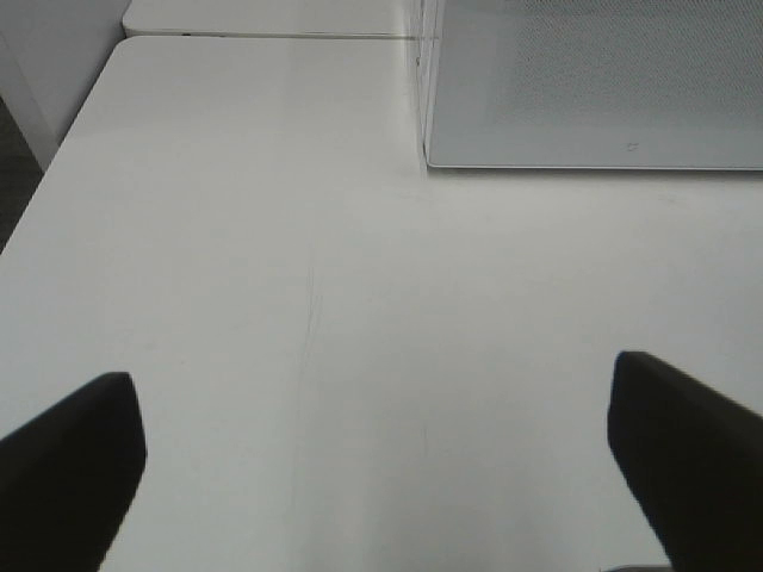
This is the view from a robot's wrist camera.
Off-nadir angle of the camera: 40 degrees
